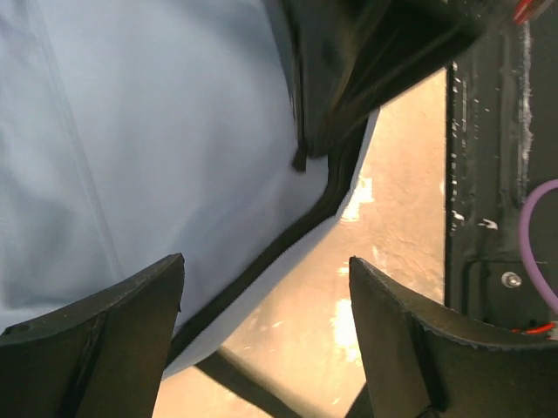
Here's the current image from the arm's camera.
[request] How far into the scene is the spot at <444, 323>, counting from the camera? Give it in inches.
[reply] 3.2 inches
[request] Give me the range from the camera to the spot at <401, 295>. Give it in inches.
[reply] 4.0 inches
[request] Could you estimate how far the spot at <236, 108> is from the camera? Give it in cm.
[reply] 22.9 centimeters
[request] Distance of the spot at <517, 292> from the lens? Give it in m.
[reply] 0.286 meters
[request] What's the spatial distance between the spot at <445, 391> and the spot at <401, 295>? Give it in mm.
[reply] 41 millimeters
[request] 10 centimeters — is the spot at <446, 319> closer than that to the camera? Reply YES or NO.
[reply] YES
